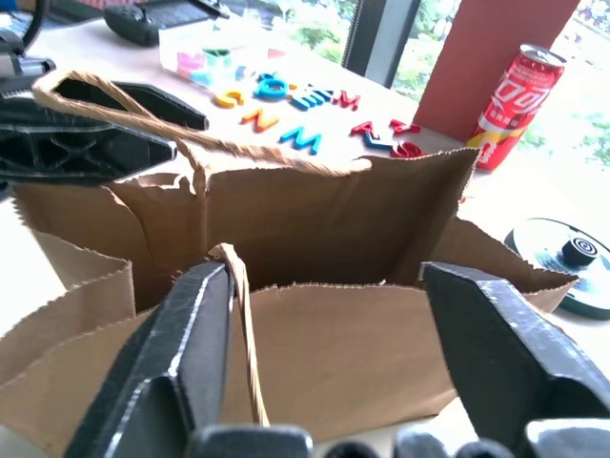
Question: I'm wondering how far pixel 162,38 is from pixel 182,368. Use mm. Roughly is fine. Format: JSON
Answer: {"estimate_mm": 601}

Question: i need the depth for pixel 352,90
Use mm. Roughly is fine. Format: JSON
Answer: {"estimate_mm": 626}

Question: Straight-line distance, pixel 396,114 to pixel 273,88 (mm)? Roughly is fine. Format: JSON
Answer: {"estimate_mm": 197}

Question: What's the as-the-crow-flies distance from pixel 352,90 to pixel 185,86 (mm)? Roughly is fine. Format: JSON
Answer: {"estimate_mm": 270}

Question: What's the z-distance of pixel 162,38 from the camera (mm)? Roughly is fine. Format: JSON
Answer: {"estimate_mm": 547}

